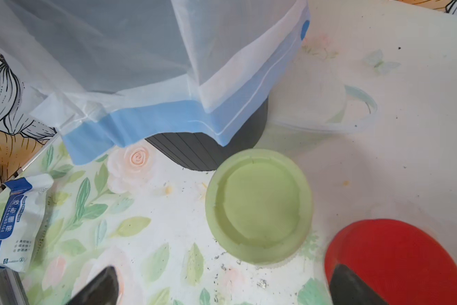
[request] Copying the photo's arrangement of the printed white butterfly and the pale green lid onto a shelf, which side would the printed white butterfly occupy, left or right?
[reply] right
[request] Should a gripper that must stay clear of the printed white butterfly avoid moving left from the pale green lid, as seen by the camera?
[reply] no
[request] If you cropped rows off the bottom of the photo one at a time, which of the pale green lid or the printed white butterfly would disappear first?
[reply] the pale green lid
